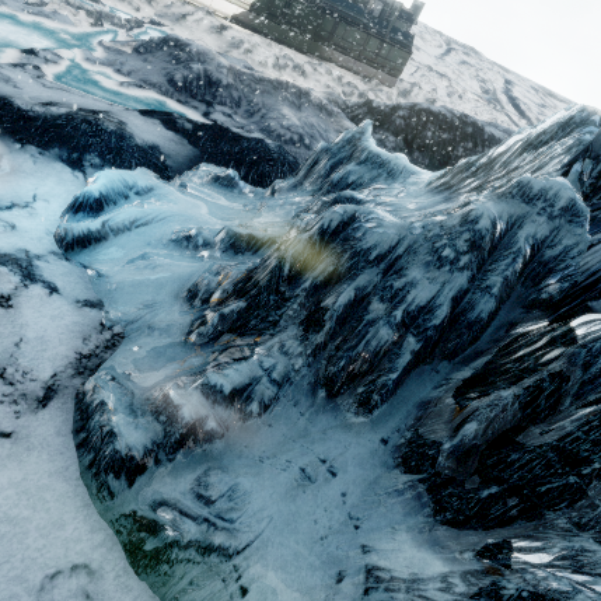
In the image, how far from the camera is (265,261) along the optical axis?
6182mm

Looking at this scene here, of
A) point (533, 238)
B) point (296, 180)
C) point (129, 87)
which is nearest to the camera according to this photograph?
point (533, 238)

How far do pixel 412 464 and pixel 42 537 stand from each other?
3762 millimetres

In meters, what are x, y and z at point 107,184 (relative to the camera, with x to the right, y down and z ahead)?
(-3.86, -2.31, 8.56)

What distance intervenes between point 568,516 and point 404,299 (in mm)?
2349

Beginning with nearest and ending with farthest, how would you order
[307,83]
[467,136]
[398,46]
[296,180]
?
[296,180], [467,136], [307,83], [398,46]

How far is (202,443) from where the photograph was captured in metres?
4.70

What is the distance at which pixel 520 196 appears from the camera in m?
5.58

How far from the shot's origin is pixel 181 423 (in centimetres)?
460

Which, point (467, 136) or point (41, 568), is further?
point (467, 136)

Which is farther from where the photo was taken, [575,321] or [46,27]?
[46,27]

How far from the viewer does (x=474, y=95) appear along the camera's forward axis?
46.4 metres

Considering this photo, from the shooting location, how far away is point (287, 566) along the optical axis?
4.06 m

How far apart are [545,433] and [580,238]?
8.25ft

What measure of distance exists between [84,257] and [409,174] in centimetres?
606

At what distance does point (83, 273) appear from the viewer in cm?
713

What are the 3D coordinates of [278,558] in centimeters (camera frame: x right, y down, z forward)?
(-23, 239, 410)

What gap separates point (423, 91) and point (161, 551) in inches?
1686

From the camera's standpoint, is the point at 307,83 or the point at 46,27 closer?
the point at 46,27

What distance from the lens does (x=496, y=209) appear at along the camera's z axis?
543 centimetres

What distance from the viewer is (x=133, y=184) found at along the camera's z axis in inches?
355

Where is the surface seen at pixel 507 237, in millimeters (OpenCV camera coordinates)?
(2291, -705, 5397)

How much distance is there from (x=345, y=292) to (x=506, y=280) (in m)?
1.72
